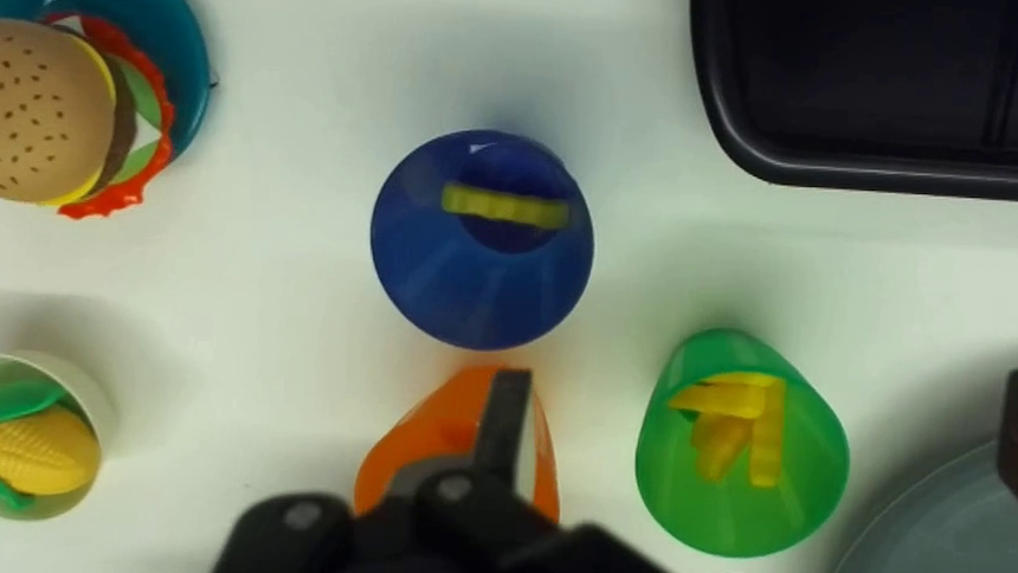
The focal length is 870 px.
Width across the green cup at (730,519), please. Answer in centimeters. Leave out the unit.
8
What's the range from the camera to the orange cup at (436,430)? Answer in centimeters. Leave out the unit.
33
